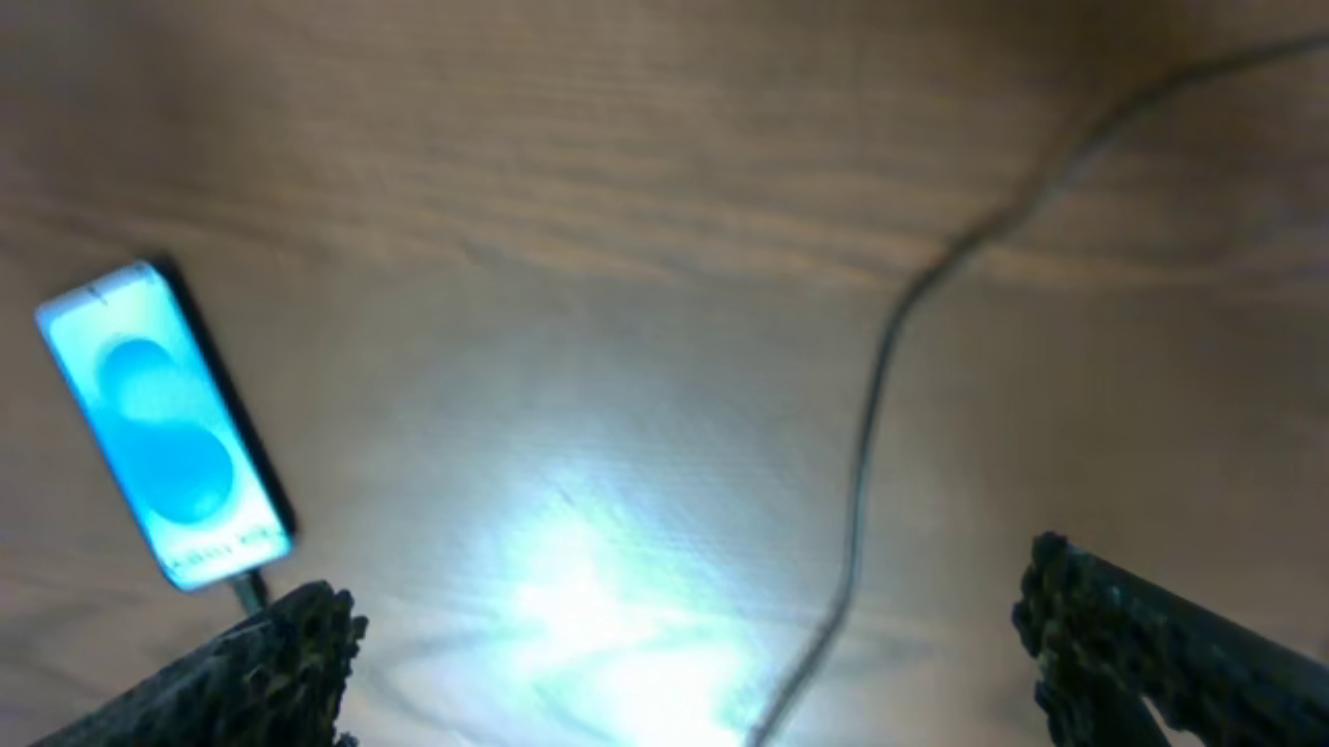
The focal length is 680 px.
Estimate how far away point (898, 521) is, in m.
0.330
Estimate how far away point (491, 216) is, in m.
0.322
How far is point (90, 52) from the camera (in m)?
0.322
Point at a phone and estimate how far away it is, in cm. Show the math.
Pixel: (121, 328)
Edges: (98, 281), (243, 571)
Apparent size = sqrt((243 - 98)^2 + (571 - 281)^2) = 324 px
Actual size ≈ 16.2 cm
Distance = focal length * actual size / apparent size = 680 * 16.2 / 324 = 34.0 cm
